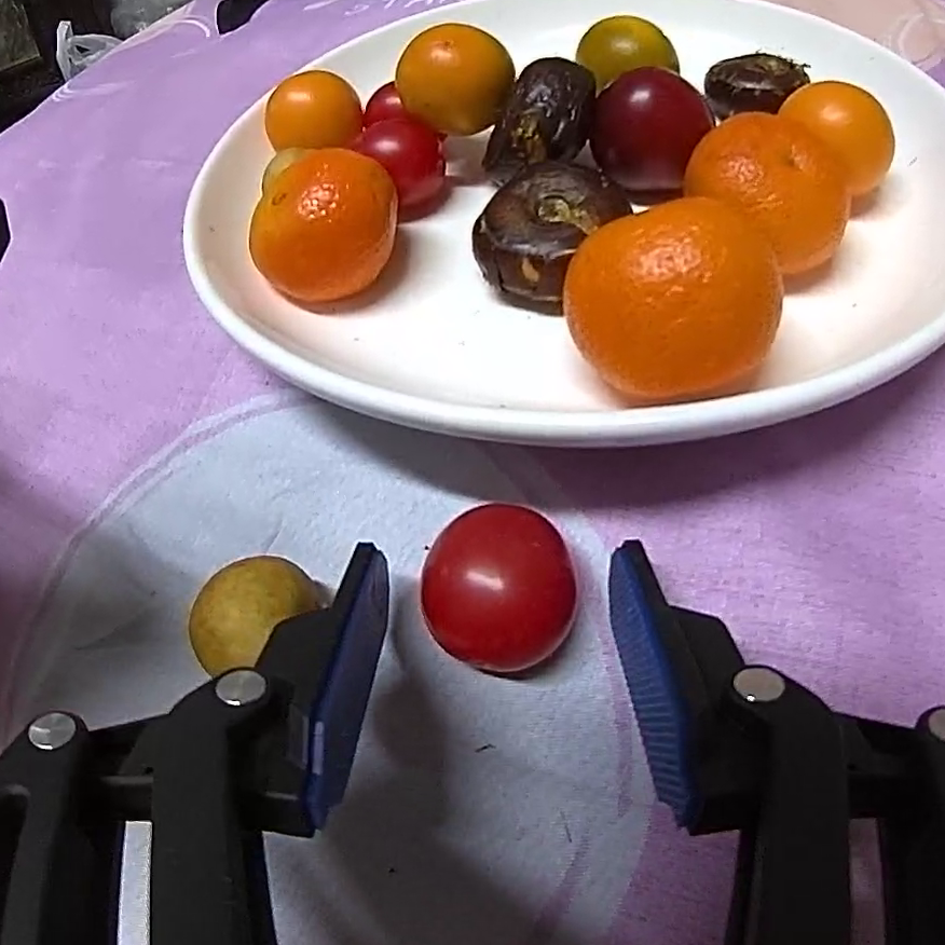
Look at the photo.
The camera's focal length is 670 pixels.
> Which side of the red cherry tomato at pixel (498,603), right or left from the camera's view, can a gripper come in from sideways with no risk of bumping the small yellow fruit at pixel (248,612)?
Right
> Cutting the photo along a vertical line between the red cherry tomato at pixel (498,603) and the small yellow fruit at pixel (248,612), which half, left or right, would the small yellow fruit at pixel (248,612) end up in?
Left
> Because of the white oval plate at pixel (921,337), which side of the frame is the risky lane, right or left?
Right
